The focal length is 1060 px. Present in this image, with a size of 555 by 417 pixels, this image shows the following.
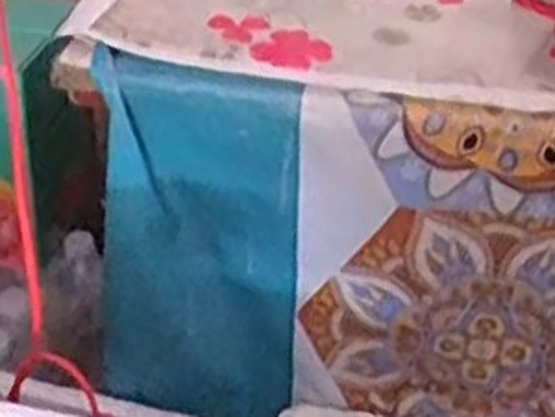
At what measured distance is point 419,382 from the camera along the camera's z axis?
923 millimetres

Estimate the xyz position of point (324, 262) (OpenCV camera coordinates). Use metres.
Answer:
(0.038, 0.043, 0.865)

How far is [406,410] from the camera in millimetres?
946

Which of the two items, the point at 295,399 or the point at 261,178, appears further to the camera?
the point at 295,399

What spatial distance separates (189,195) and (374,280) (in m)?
0.165

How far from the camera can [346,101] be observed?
78.4cm

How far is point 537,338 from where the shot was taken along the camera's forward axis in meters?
0.877

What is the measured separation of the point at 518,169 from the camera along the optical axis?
2.571 ft

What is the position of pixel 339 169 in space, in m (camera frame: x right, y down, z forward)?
(0.047, -0.030, 0.804)

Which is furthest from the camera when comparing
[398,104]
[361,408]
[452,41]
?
[361,408]

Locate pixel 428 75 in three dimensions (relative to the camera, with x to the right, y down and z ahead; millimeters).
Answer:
(115, -102, 818)

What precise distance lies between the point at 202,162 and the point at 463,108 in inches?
8.20

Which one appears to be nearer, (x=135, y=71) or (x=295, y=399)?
(x=135, y=71)

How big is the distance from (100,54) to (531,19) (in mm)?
362

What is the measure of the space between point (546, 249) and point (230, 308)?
0.271 metres

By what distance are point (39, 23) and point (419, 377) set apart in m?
0.489

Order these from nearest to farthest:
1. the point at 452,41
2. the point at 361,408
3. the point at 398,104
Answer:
the point at 398,104, the point at 452,41, the point at 361,408

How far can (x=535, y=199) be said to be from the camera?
2.614ft

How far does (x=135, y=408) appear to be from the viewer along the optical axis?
0.936m

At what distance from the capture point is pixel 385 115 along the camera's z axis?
2.542 ft

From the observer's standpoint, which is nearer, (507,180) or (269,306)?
(507,180)

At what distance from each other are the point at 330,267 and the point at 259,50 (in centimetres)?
18.4

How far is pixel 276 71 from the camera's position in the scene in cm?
81.0
